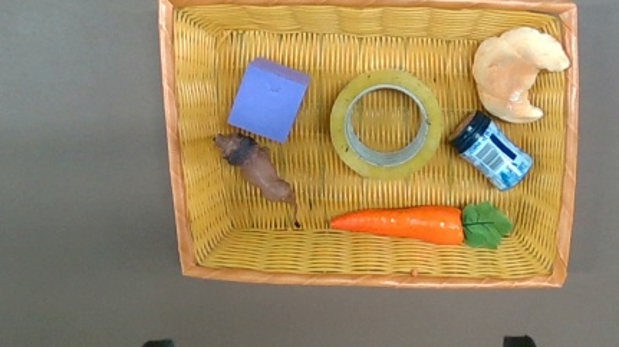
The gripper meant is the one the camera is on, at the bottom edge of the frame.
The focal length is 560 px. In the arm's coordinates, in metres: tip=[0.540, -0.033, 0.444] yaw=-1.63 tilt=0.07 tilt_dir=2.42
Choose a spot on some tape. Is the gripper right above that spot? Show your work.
Tape: at (372, 164)
Where the gripper would land: (380, 131)
Offset right in the picture ≈ -0.007 m
Offset up in the picture ≈ -0.027 m
Picture right, in the arm's axes = (cos(yaw), sin(yaw)) = (cos(-1.63), sin(-1.63)) = (-0.059, -0.998)
Picture up, in the arm's axes = (-sin(yaw), cos(yaw)) = (0.998, -0.059)
Move = offset right · picture right + offset up · picture up = -0.007 · (-0.059, -0.998) + (-0.027) · (0.998, -0.059) = (-0.027, 0.009) m
Target = tip + move = (0.540, -0.033) + (-0.027, 0.009) = (0.513, -0.024) m
Length of the move = √((-0.027)² + 0.009²) = 0.028 m
Lined up (within 0.02 m)? 0.028 ≥ 0.02, so no
